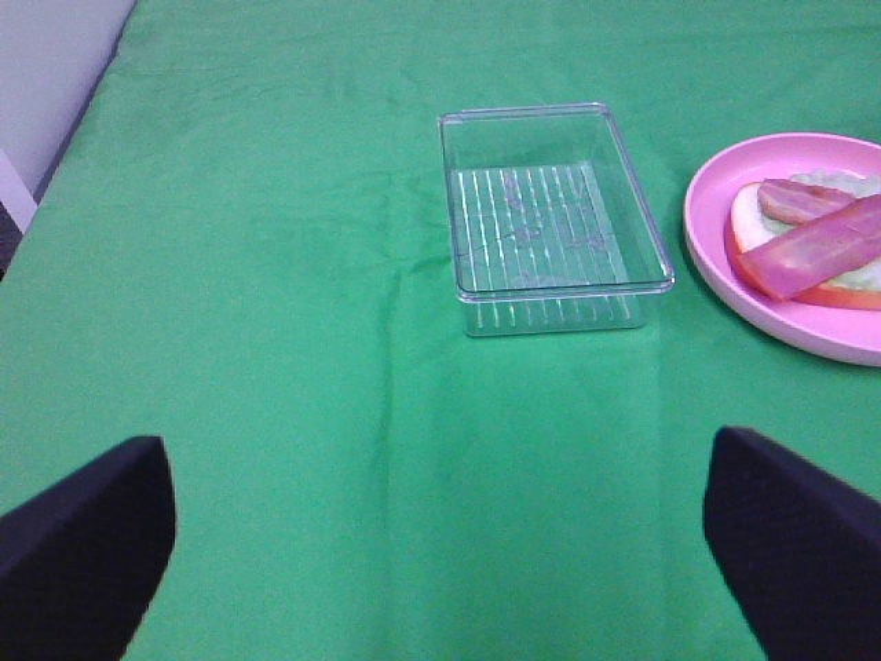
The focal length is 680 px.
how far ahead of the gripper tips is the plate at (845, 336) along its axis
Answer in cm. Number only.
29.4

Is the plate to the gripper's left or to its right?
right

